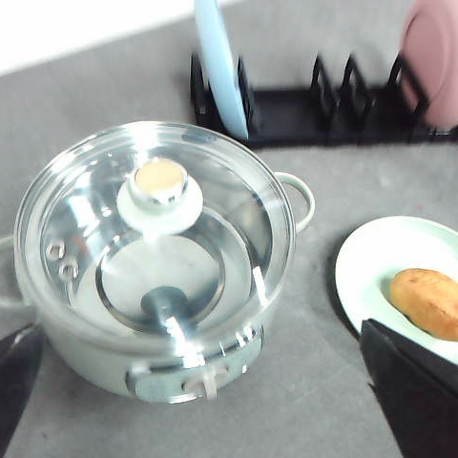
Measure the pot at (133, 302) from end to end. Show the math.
Physical span ~ 26.3 cm
Edges: (79, 372), (221, 135)
Apparent span = sqrt((221 - 79)**2 + (372 - 135)**2) = 276 px
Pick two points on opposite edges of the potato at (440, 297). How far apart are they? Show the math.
Physical span ~ 6.2 cm
Edges: (417, 324), (455, 281)
Apparent span = sqrt((455 - 417)**2 + (324 - 281)**2) = 57 px
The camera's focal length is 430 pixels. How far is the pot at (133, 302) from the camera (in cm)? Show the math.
Depth = focal length * physical span / apparent span = 430 * 26.3 / 276 = 41.0 cm
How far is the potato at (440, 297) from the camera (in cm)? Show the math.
Depth = focal length * physical span / apparent span = 430 * 6.2 / 57 = 46.8 cm
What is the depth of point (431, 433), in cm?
8.8
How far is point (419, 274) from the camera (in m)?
0.48
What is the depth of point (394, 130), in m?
0.67
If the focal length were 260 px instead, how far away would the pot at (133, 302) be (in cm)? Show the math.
Depth = focal length * physical span / apparent span = 260 * 26.3 / 276 = 24.8 cm
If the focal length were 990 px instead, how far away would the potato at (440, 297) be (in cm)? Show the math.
Depth = focal length * physical span / apparent span = 990 * 6.2 / 57 = 107.7 cm
